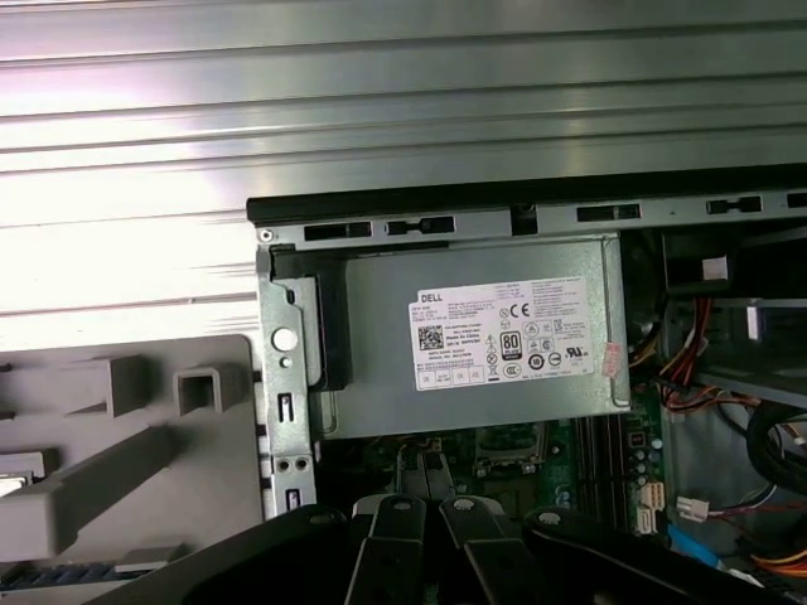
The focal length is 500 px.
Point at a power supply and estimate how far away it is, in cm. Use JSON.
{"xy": [479, 342], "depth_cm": 21.4}
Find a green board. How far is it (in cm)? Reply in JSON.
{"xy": [568, 465], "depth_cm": 35.9}
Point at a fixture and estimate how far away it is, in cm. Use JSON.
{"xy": [127, 441], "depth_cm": 31.6}
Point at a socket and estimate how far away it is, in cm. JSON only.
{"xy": [505, 444], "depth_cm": 35.5}
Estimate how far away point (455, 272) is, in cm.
21.3
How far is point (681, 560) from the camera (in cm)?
8.7
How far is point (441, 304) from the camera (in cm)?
21.3
